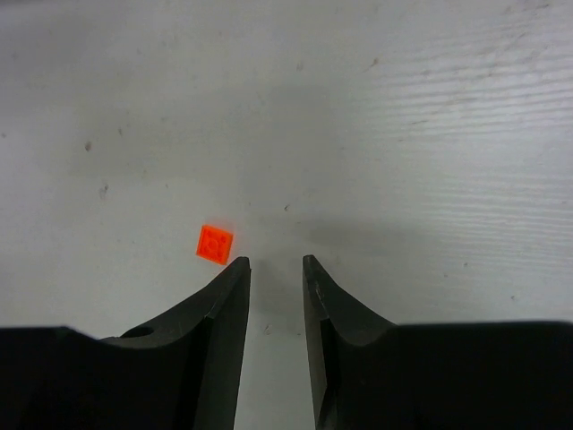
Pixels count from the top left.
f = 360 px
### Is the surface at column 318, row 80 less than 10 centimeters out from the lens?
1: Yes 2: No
2

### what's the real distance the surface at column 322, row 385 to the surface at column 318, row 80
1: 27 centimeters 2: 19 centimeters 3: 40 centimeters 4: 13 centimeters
4

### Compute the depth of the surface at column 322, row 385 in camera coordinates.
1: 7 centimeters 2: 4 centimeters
1

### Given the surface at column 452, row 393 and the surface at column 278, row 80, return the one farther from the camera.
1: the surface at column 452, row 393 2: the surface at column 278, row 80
2

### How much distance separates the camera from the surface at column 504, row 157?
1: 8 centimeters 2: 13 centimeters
2

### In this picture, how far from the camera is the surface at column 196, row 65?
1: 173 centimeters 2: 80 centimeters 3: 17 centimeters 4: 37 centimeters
3

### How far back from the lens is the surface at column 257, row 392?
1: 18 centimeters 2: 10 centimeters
1

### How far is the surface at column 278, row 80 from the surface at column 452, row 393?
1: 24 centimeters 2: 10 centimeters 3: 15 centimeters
3

